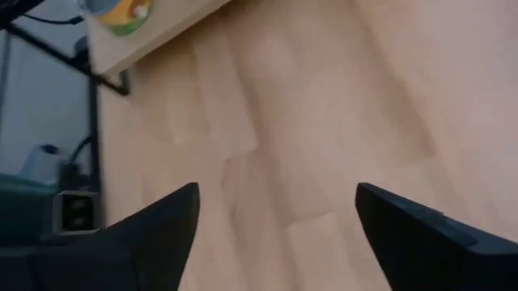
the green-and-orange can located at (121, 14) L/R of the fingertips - Left
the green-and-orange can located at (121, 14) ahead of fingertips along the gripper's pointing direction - 21.8 cm
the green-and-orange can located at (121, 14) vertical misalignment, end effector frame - 9.1 cm up
